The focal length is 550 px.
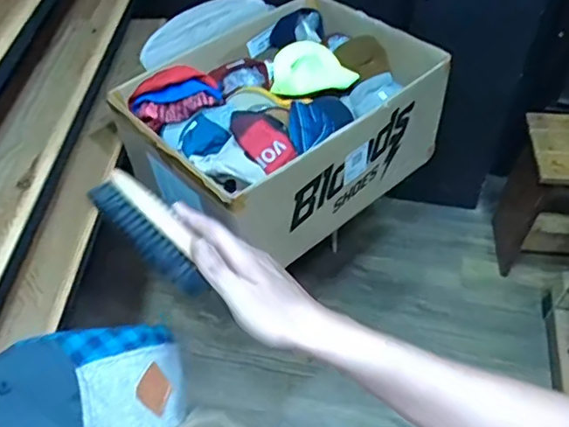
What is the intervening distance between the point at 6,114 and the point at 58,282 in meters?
0.37

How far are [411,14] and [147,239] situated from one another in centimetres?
143.1

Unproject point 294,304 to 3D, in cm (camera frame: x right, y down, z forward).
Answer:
(0.8, 7.2, 43.5)

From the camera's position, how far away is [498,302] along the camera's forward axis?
70.08 inches

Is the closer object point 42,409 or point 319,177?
point 42,409

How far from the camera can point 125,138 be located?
137.2 centimetres

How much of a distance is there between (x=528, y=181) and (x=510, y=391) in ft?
4.17

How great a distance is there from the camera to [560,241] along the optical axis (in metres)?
1.74

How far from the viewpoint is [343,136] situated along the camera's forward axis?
46.75 inches

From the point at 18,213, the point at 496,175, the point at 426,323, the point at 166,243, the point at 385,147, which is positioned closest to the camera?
the point at 166,243

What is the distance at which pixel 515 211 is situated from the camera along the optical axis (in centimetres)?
169.3

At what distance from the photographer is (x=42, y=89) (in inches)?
47.06

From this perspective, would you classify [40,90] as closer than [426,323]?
Yes

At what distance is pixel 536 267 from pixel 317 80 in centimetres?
99.4

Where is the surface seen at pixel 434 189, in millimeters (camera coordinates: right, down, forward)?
(533, -85, 1950)

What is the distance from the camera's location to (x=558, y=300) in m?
1.62

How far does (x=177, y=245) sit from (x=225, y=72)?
98.7cm

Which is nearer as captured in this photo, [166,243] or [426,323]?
[166,243]

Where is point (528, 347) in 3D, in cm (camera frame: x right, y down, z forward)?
(72.3, 39.8, 163.0)

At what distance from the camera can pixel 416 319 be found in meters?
1.78

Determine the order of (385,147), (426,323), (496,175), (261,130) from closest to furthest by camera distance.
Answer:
1. (261,130)
2. (385,147)
3. (426,323)
4. (496,175)

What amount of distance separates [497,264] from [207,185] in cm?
119.1

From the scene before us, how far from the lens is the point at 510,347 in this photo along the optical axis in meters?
1.65
